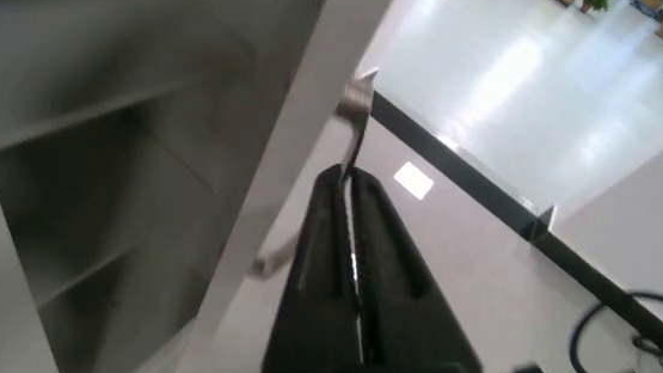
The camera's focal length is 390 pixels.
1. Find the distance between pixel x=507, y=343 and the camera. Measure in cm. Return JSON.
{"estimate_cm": 107.3}
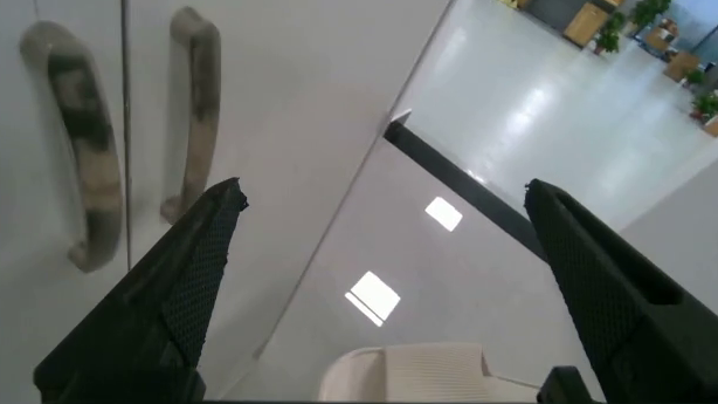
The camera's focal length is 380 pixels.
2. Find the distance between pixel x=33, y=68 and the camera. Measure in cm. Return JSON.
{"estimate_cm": 12.3}
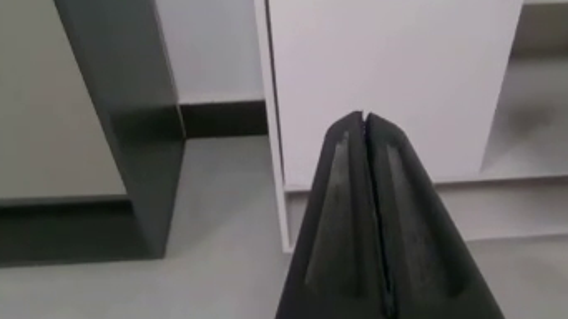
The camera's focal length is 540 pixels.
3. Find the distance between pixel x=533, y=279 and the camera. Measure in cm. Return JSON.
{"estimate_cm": 79.2}
